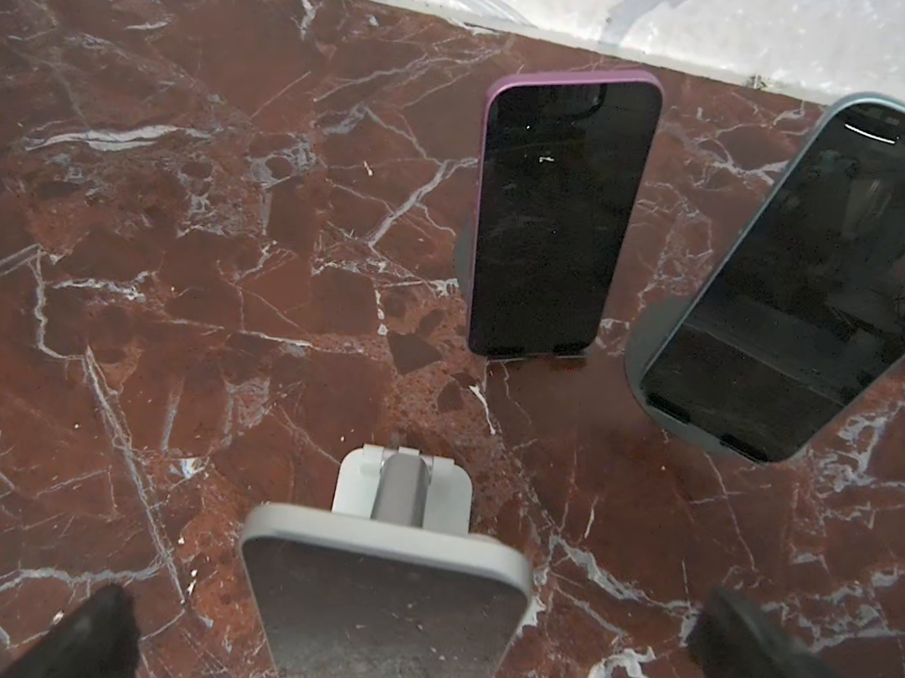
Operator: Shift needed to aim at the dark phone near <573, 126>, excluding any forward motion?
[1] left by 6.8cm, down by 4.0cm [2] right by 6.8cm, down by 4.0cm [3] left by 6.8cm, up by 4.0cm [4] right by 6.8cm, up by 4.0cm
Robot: 4
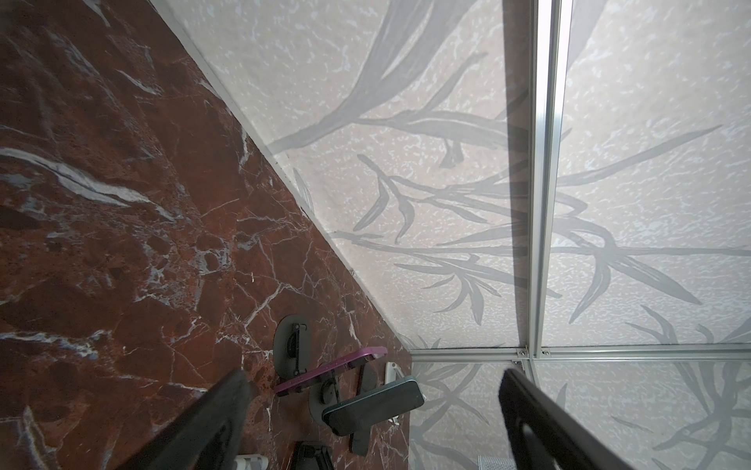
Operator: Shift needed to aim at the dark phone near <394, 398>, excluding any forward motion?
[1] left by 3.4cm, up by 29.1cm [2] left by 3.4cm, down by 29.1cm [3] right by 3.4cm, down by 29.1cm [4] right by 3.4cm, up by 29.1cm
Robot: 3
